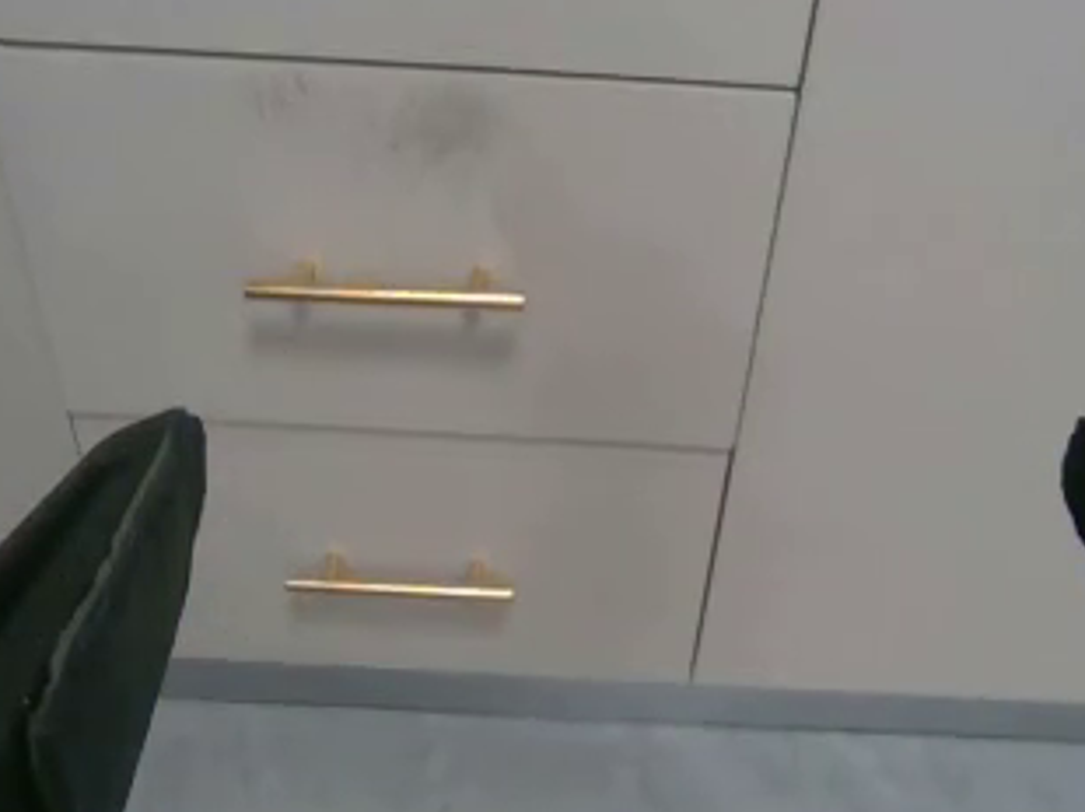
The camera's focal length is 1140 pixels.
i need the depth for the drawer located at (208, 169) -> Somewhere near 60.6 cm.
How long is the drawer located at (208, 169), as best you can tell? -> 41.3 cm.
